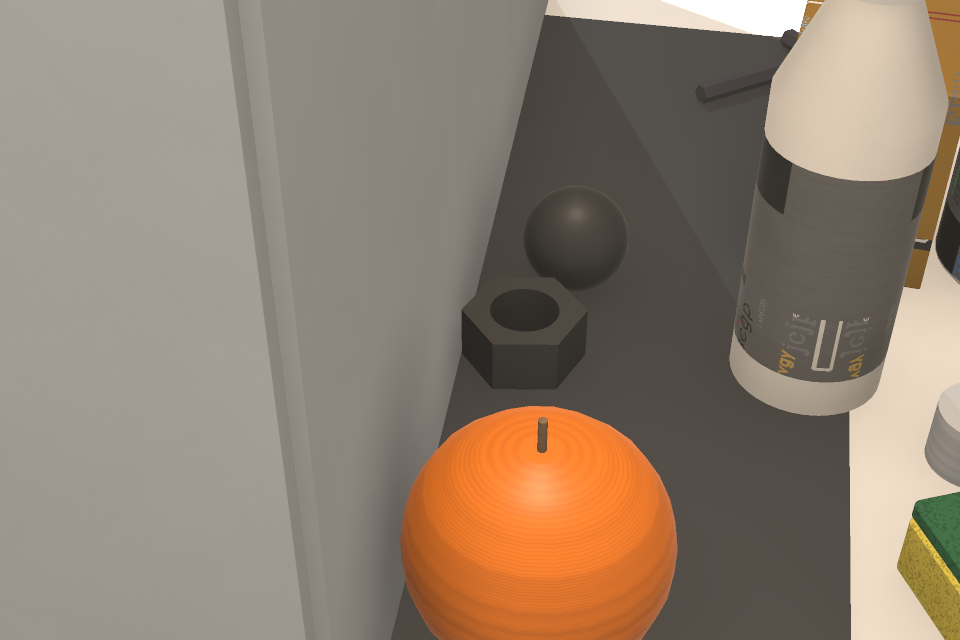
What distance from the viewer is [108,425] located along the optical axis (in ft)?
0.812

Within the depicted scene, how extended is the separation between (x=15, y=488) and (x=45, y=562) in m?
0.022

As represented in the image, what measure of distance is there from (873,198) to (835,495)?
0.313ft

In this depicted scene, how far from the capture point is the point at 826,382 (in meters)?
0.435

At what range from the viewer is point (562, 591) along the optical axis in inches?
12.51

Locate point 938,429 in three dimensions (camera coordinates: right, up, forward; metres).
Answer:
(0.147, -0.035, 0.419)

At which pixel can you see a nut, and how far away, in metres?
[519, 350], 0.444 metres

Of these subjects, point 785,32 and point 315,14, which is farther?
point 785,32

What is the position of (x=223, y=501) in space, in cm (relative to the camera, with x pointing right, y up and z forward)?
(-5.0, -3.6, 25.6)

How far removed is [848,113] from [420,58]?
0.129 m

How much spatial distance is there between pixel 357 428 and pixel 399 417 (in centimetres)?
5.5

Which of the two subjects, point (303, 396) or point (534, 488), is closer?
point (303, 396)

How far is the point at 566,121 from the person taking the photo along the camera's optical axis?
1.979ft

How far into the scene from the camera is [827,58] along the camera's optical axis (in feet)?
1.240

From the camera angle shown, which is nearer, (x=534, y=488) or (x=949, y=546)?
(x=534, y=488)

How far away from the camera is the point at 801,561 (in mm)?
394

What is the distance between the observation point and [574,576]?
12.51 inches

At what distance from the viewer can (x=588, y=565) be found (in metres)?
0.319
